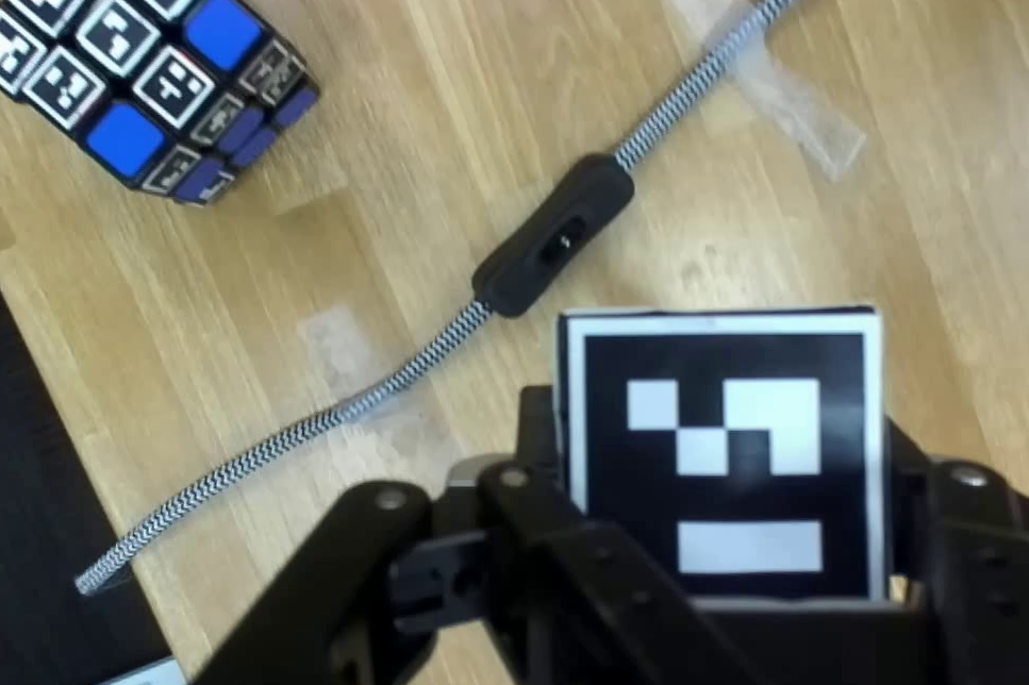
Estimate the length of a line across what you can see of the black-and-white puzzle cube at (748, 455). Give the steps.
Physical size ≈ 5.3 cm
Opposite edges: (565, 458), (883, 453)
Size in the image = √((883 - 565)² + (458 - 453)²) = 318 px
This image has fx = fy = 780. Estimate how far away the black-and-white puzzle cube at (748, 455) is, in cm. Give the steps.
Distance = focal length · physical size / size in the image = 780 · 5.3 / 318 = 13.0 cm
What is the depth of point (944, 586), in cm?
9.2
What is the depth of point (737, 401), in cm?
13.1
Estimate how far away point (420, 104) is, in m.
0.25
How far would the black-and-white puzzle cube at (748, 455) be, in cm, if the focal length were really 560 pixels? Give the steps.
Distance = focal length · physical size / size in the image = 560 · 5.3 / 318 = 9.3 cm
